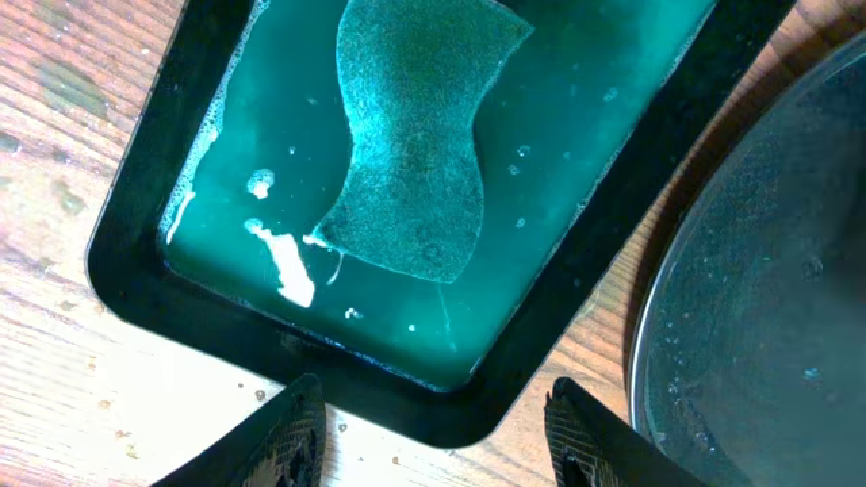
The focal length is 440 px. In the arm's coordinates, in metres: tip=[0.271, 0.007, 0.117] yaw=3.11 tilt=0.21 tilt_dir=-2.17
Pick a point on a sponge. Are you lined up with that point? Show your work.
Sponge: at (425, 49)
Going straight down, the gripper lands at: (404, 242)
Gap right in the picture ≈ 0.009 m
Gap up in the picture ≈ 0.086 m
Picture right, in the arm's axes = (cos(yaw), sin(yaw)) = (cos(3.11), sin(3.11)) = (-1.000, 0.032)
Picture up, in the arm's axes = (-sin(yaw), cos(yaw)) = (-0.032, -1.000)
Move = gap right · picture right + gap up · picture up = 0.009 · (-1.000, 0.032) + 0.086 · (-0.032, -1.000) = (-0.012, -0.086) m
New position = tip + move = (0.271, 0.007) + (-0.012, -0.086) = (0.259, -0.079) m
Length of the move = √((-0.012)² + (-0.086)²) = 0.087 m
Lined up (within 0.02 m)? 0.087 ≥ 0.02, so no
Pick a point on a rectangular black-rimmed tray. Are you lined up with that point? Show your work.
Rectangular black-rimmed tray: at (443, 418)
Going straight down, the gripper lands at: (404, 242)
Gap right in the picture ≈ 0.018 m
Gap up in the picture ≈ -0.090 m
Picture right, in the arm's axes = (cos(yaw), sin(yaw)) = (cos(3.11), sin(3.11)) = (-1.000, 0.032)
Picture up, in the arm's axes = (-sin(yaw), cos(yaw)) = (-0.032, -1.000)
Move = gap right · picture right + gap up · picture up = 0.018 · (-1.000, 0.032) + (-0.090) · (-0.032, -1.000) = (-0.015, 0.091) m
New position = tip + move = (0.271, 0.007) + (-0.015, 0.091) = (0.256, 0.098) m
Length of the move = √((-0.015)² + 0.091²) = 0.092 m
Lined up (within 0.02 m)? 0.092 ≥ 0.02, so no
